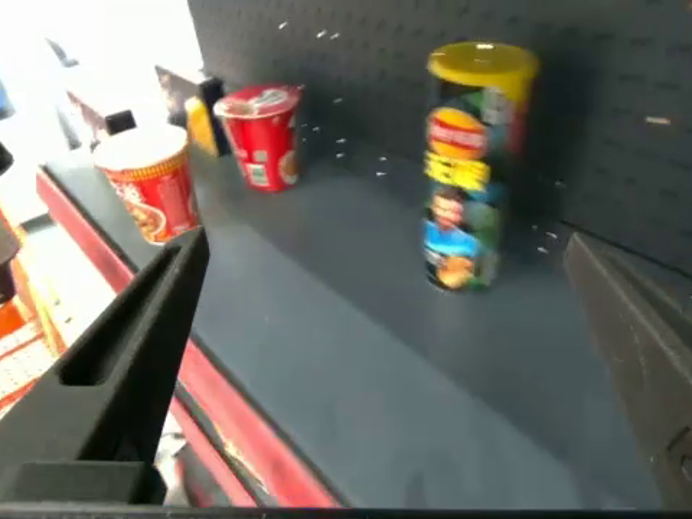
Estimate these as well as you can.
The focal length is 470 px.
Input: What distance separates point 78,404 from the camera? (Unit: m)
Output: ~0.073 metres
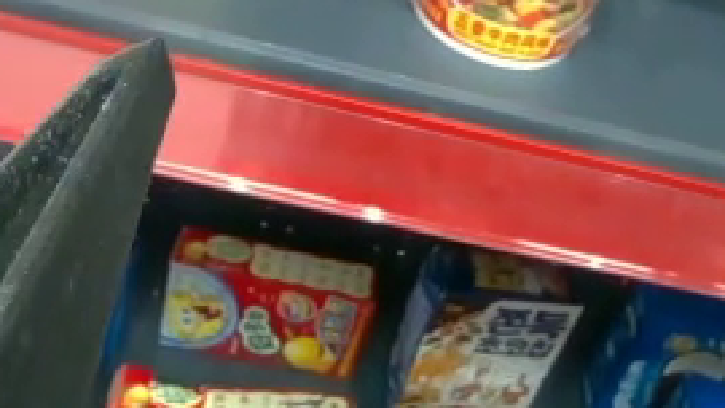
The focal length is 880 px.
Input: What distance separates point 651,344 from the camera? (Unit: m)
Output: ~0.681 metres
